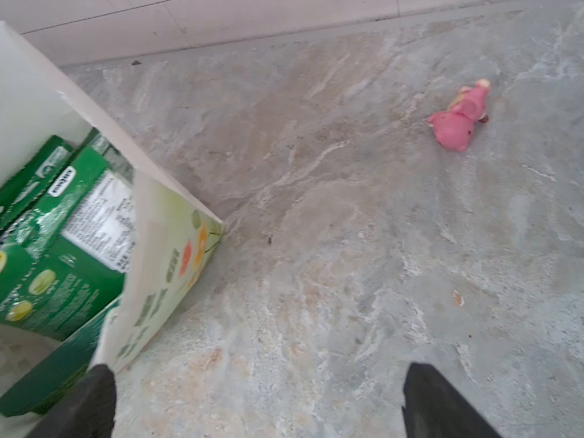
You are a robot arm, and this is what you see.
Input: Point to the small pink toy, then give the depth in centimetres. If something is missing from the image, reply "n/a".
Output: x=462, y=118, 35.0 cm
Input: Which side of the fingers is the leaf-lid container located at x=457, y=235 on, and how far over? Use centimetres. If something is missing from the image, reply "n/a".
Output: n/a
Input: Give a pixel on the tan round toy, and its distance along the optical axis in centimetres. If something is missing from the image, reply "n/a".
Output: n/a
